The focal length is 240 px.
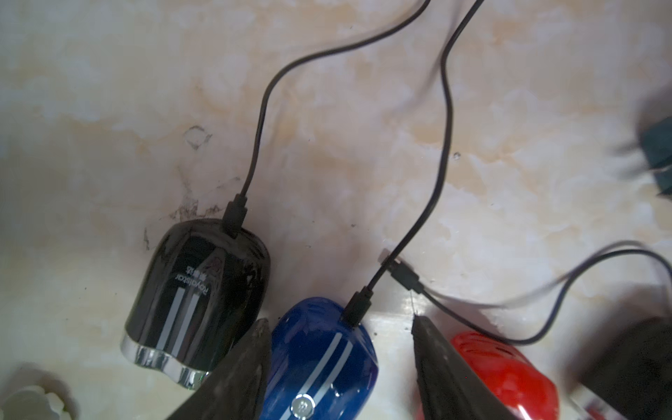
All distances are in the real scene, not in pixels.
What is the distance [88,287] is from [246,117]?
0.435 feet

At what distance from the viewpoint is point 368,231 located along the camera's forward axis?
5.12 inches

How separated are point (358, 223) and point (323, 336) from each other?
0.06 meters

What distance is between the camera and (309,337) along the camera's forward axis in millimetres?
105

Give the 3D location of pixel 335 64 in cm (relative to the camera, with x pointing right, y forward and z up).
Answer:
(-0.1, 12.5, 6.9)

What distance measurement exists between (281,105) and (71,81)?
0.12 m

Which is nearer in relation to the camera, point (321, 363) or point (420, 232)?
point (321, 363)

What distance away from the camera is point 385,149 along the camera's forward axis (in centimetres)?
12.7

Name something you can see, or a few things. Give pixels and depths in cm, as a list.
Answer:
- red shaver (506, 375): 10.4 cm
- black shaver (197, 302): 10.2 cm
- table (109, 90): 13.1 cm
- blue shaver (319, 363): 10.1 cm
- loose connector (403, 274): 12.5 cm

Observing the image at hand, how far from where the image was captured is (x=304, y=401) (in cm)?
9.7

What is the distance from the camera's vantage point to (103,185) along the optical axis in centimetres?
13.4

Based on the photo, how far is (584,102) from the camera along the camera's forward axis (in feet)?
0.40

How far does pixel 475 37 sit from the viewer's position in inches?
4.81

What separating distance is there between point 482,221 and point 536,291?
0.05m

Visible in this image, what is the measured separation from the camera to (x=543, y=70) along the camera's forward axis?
12.2 cm

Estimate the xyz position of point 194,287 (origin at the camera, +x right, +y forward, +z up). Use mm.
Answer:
(-62, 102, -35)
